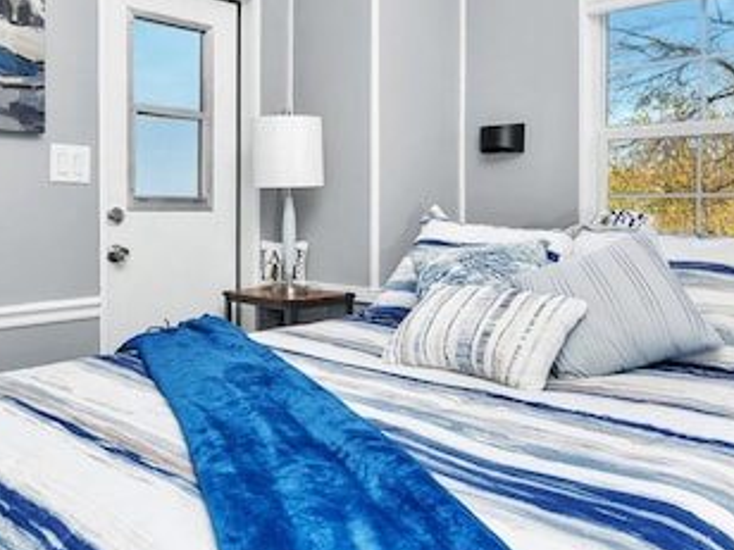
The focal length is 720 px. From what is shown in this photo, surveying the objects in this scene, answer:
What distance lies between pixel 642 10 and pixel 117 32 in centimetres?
207

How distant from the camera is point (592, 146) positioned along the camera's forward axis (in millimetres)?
2784

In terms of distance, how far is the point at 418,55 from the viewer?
307cm

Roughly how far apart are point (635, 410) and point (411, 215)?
187 centimetres

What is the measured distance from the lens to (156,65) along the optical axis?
3.04 metres

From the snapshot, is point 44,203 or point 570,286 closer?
point 570,286

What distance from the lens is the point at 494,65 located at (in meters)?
3.08

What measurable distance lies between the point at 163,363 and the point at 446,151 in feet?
6.23

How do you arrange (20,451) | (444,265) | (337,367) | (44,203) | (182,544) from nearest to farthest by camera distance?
(182,544)
(20,451)
(337,367)
(444,265)
(44,203)

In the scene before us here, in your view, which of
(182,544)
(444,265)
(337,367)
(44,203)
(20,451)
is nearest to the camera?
(182,544)

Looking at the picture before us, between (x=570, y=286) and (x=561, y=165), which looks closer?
(x=570, y=286)

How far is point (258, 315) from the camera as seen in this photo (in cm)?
339

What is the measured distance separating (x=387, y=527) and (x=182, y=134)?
2591mm

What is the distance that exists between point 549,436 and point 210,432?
0.56 m

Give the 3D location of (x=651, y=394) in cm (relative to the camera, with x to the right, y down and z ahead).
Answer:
(61, 25, 148)

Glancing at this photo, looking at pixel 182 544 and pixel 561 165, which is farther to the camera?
pixel 561 165

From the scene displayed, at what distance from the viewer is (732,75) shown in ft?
8.03

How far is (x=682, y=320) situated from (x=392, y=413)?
2.57ft

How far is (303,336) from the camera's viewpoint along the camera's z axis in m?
2.15

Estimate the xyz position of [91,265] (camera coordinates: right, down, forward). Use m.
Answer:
(-1.00, -0.05, 2.82)

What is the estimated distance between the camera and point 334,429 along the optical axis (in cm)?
117

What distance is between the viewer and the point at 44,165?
266cm

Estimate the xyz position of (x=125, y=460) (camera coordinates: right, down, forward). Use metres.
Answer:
(-0.36, 0.28, 1.17)
